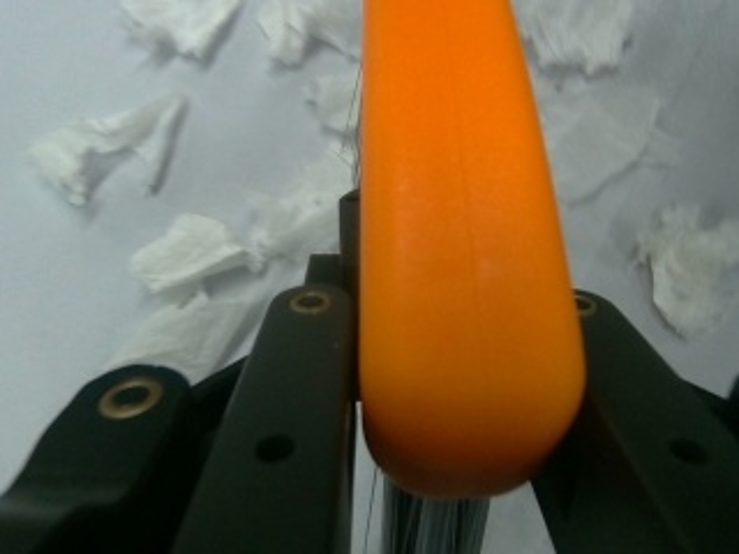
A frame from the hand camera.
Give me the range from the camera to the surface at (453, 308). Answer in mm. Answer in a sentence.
The estimated depth of the surface at (453, 308) from the camera is 65 mm.
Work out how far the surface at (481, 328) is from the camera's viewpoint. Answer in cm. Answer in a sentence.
The z-distance from the camera to the surface at (481, 328) is 6.4 cm.
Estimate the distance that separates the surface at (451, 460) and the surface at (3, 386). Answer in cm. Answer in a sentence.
The distance from the surface at (451, 460) to the surface at (3, 386) is 17.1 cm.
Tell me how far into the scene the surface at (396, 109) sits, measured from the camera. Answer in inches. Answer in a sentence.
The surface at (396, 109) is at a depth of 3.0 in.
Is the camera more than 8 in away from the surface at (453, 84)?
No.
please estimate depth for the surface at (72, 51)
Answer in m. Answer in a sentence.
The camera sees the surface at (72, 51) at a depth of 0.221 m.
